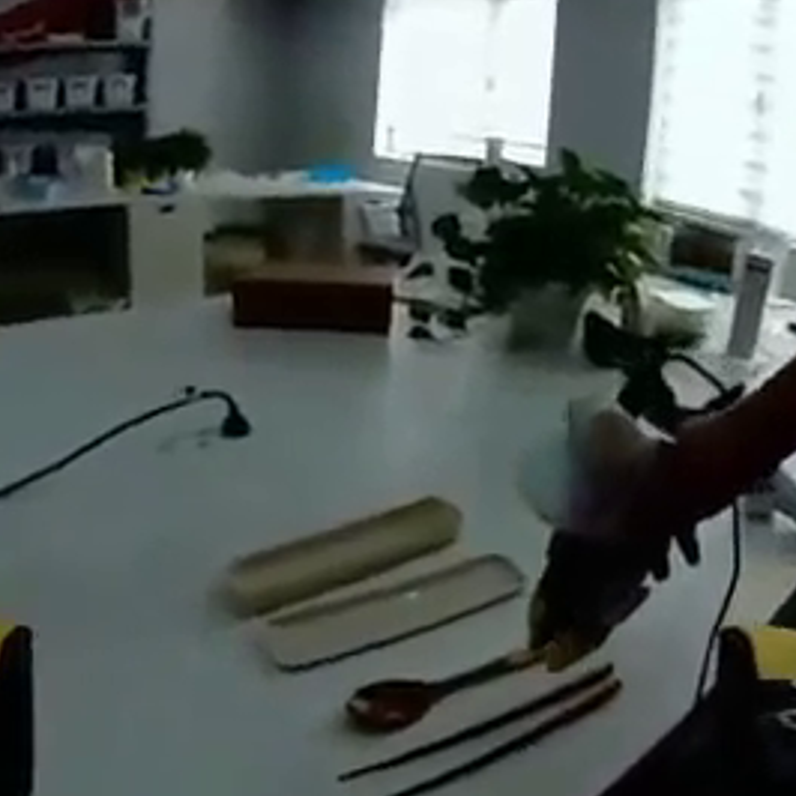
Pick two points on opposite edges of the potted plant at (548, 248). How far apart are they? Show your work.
Real span ≈ 42.7 cm
Edge pixels: (430, 229), (652, 266)
Span in pixels = √((652 - 430)² + (266 - 229)²) = 225 px
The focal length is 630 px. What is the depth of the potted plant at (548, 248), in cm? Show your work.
Distance from the camera = focal length × real span / span in pixels = 630 × 42.7 / 225 = 119.6 cm
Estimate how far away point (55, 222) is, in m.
4.056
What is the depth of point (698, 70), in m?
2.572
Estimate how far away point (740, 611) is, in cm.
49.9
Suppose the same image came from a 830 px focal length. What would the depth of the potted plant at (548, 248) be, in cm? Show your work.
Distance from the camera = focal length × real span / span in pixels = 830 × 42.7 / 225 = 157.5 cm
